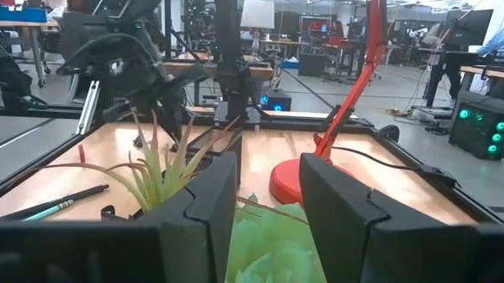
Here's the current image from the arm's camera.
1. If you extend the line from the red desk lamp at pixel (x=285, y=187) through the dark pen at pixel (x=24, y=213) beyond the dark pen at pixel (x=24, y=213), does it keep heading right or left horizontally?
Left.
2. Would a coin placed midway between the teal pen at pixel (x=66, y=204) and the red desk lamp at pixel (x=285, y=187) be on the right of the red desk lamp at pixel (x=285, y=187) in the photo?
No.
3. If the image were mirrored left to right before planning, on which side, right or left, would the dark pen at pixel (x=24, y=213) appear?
Right.
4. To set a sponge in the same half of the image as the teal pen at pixel (x=66, y=204), should the robot put it in the right or left half?
Left.
